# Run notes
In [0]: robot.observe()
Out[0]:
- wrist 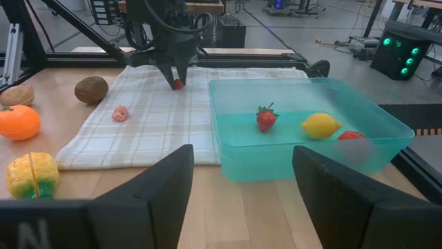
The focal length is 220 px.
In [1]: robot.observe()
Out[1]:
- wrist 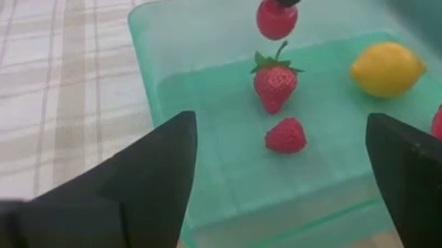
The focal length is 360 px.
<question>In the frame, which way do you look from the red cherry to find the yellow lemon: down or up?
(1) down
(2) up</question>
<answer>(1) down</answer>
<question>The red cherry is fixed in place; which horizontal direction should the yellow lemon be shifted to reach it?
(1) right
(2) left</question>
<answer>(2) left</answer>
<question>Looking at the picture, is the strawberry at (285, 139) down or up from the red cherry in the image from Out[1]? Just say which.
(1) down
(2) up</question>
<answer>(1) down</answer>
